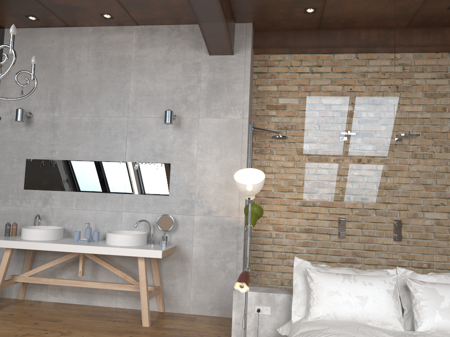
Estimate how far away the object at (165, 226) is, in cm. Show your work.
Opposite edges: (171, 216), (162, 246)
Actual size ≈ 35.0 cm
Apparent size = √((171 - 162)² + (246 - 216)²) = 31 px
Focal length ≈ 390 px
Distance = focal length × actual size / apparent size = 390 × 35.0 / 31 = 440.3 cm
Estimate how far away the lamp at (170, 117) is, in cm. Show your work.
Opposite edges: (169, 109), (169, 124)
Actual size ≈ 17.7 cm
Apparent size = 124 - 109 = 15 px
Distance = focal length × actual size / apparent size = 390 × 17.7 / 15 = 460.2 cm
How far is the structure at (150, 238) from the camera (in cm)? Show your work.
Opposite edges: (136, 222), (154, 244)
Actual size ≈ 31.6 cm
Apparent size = √((154 - 136)² + (244 - 222)²) = 28 px
Distance = focal length × actual size / apparent size = 390 × 31.6 / 28 = 440.1 cm
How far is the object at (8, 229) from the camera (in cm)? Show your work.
Opposite edges: (8, 221), (7, 236)
Actual size ≈ 17.3 cm
Apparent size = √((8 - 7)² + (236 - 221)²) = 15 px
Distance = focal length × actual size / apparent size = 390 × 17.3 / 15 = 449.8 cm
